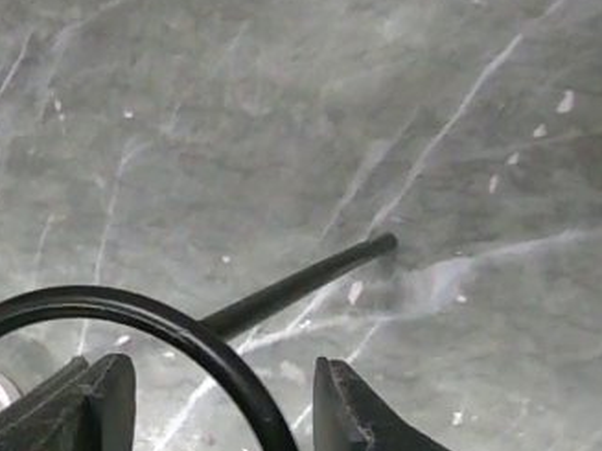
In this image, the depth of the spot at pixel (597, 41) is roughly 238 mm.
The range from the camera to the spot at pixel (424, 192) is 246 mm.
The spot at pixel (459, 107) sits 245 mm from the camera.
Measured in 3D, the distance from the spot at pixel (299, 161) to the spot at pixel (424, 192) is 40 mm.
